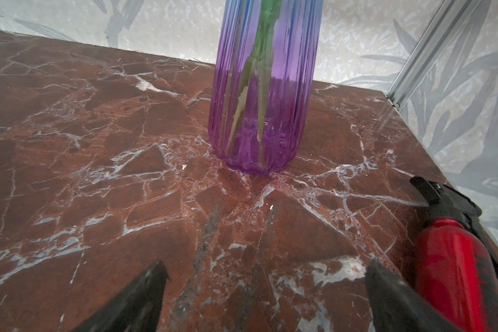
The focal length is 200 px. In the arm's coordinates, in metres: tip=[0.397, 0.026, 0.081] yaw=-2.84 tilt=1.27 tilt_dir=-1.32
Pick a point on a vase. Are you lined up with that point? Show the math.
Vase: at (273, 6)
Where the gripper would land if it went straight down: (246, 307)
Error right in the image ≈ -0.001 m
Error up in the image ≈ 0.127 m
Image right, in the arm's axes = (cos(yaw), sin(yaw)) = (cos(-2.84), sin(-2.84)) = (-0.955, -0.297)
Image up, in the arm's axes = (-sin(yaw), cos(yaw)) = (0.297, -0.955)
Move = error right · image right + error up · image up = -0.001 · (-0.955, -0.297) + 0.127 · (0.297, -0.955) = (0.039, -0.121) m
Target = tip + move = (0.397, 0.026) + (0.039, -0.121) = (0.436, -0.095) m
Distance to move = √(0.039² + (-0.121)²) = 0.127 m
Lined up (within 0.02 m)? 0.127 ≥ 0.02, so no
